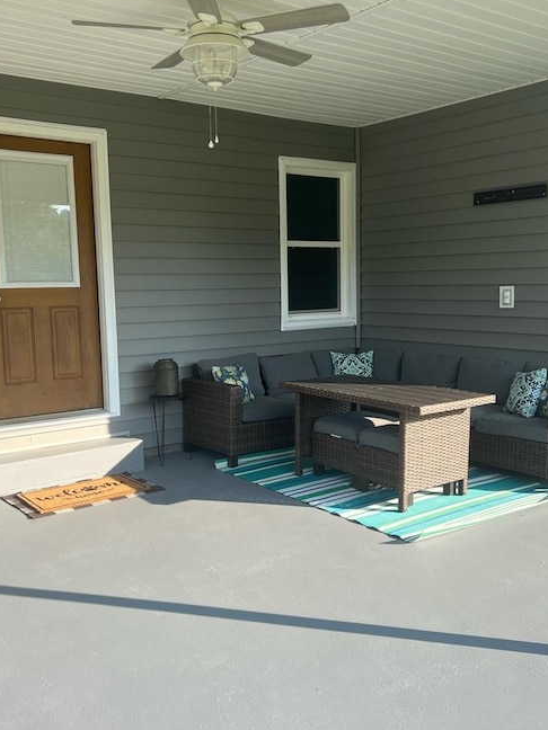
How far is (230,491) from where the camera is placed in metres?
4.54

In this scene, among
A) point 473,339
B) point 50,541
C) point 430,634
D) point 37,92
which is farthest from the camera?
point 473,339

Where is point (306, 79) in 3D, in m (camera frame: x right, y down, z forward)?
(0.22, -1.99, 4.95)

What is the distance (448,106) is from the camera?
5.69m

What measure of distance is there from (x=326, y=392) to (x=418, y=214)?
2361mm

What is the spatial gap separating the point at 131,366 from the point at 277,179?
2070mm

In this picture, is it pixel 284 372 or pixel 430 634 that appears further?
pixel 284 372

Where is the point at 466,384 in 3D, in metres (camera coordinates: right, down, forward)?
(1.46, 0.15, 5.41)

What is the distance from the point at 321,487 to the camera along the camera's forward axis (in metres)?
4.56

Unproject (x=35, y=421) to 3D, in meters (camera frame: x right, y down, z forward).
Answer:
(-1.68, 0.40, 4.97)

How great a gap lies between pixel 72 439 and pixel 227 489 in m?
1.28

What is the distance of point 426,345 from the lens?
608cm

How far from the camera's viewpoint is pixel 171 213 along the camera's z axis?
549 centimetres

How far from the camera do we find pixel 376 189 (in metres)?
6.41

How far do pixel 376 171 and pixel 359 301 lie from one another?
1180mm

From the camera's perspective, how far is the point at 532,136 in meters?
5.11

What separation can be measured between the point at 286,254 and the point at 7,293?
2423 mm

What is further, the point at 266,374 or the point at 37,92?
the point at 266,374

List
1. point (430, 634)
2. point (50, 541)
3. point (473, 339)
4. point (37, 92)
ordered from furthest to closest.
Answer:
point (473, 339)
point (37, 92)
point (50, 541)
point (430, 634)

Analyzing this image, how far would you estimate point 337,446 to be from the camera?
4.53m

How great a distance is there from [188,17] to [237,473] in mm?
2879

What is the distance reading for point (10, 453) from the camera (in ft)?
15.7
